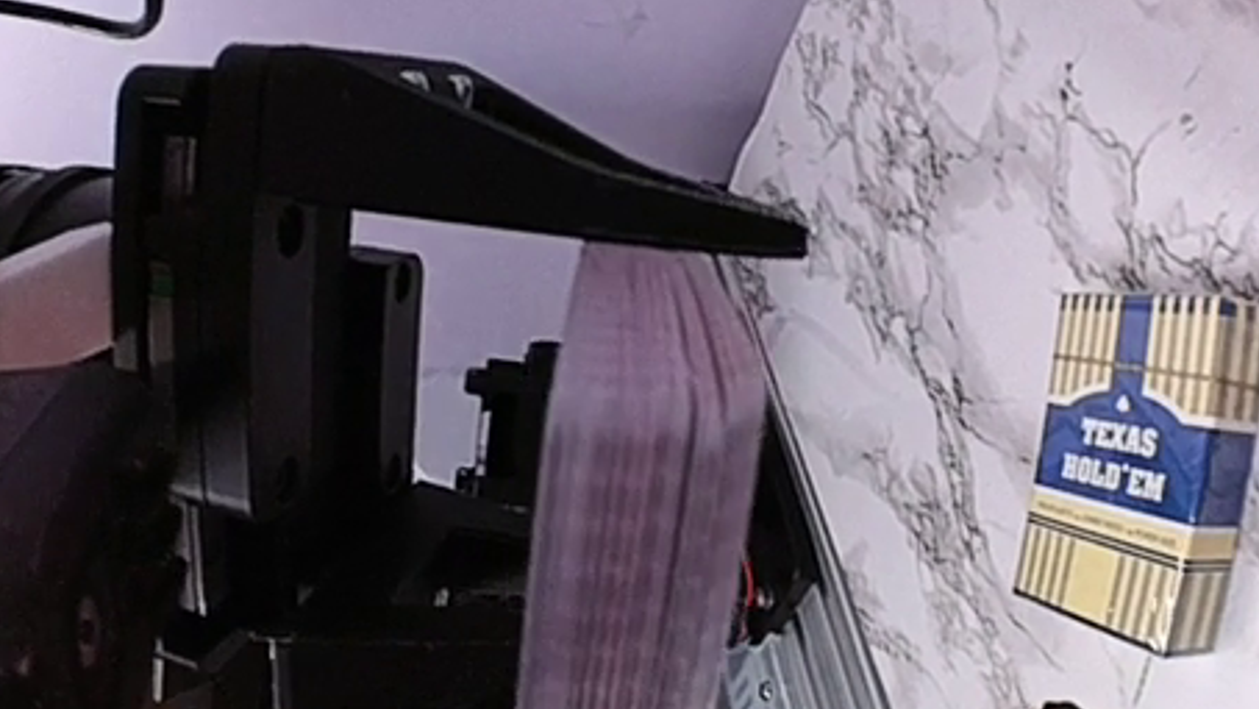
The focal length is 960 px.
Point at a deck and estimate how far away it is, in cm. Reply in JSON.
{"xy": [640, 601], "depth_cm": 7.4}
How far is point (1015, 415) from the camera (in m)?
0.31
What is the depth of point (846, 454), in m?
0.41
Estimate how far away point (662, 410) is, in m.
0.07
